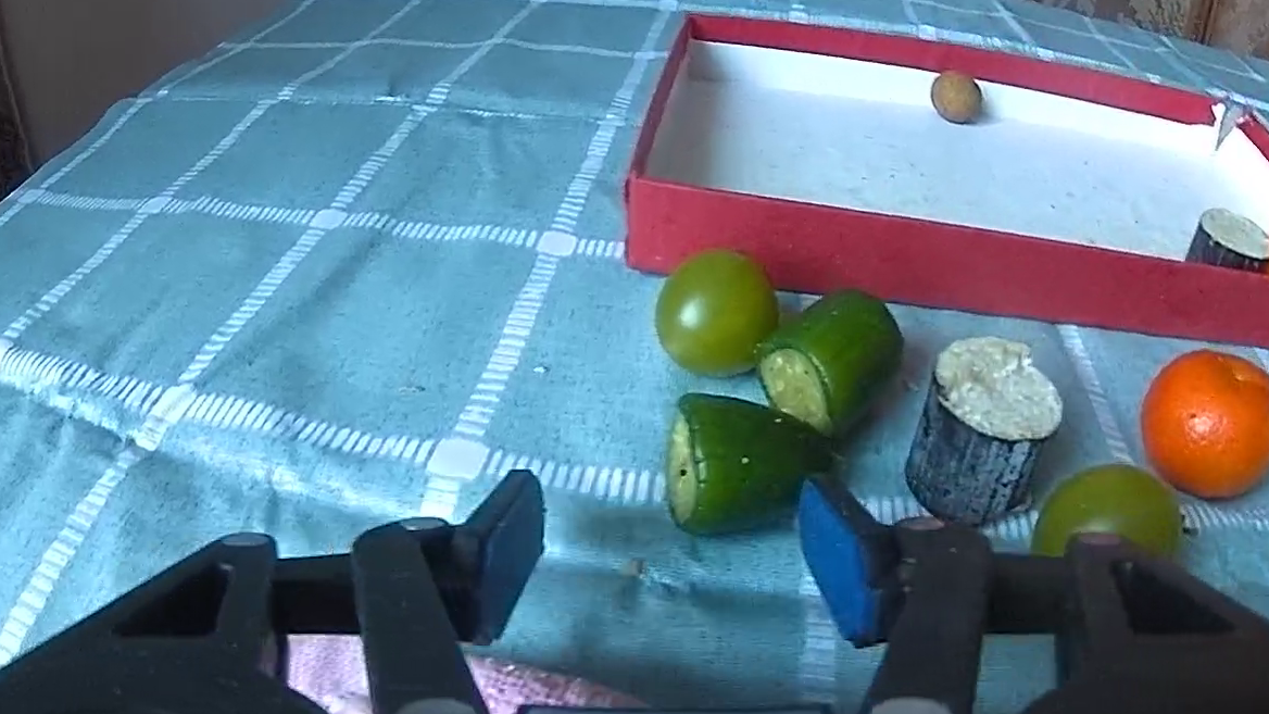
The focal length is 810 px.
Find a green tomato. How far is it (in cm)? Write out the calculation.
Pixel: (716, 312)
Edge pixels: (682, 369), (749, 258)
Apparent size = √((749 − 682)² + (369 − 258)²) = 130 px
Actual size ≈ 3.4 cm
Distance from the camera = focal length × actual size / apparent size = 810 × 3.4 / 130 = 21.2 cm
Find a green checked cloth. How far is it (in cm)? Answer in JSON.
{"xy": [265, 277], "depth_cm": 25.2}
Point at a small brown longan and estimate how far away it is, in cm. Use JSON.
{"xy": [957, 98], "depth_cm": 36.6}
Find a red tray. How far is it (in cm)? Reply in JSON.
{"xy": [971, 266], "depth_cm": 24.0}
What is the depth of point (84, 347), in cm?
21.1
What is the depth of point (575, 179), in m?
0.316
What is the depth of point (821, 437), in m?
0.185
